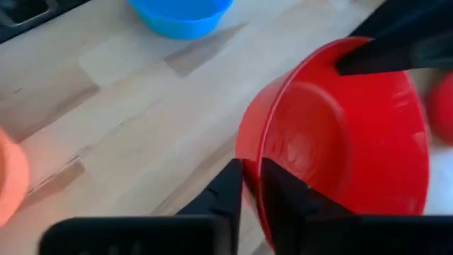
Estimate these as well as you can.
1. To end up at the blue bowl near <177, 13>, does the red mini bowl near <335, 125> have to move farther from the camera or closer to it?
Farther
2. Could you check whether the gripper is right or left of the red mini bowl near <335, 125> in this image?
Left
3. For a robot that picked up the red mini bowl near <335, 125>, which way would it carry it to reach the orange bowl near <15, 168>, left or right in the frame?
Left
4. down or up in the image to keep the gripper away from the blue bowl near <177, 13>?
Down
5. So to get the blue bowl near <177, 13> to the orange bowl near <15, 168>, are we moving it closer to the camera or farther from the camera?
Closer
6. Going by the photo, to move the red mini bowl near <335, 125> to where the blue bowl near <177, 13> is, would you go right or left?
Left
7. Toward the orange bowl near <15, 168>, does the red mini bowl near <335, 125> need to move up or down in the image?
Down
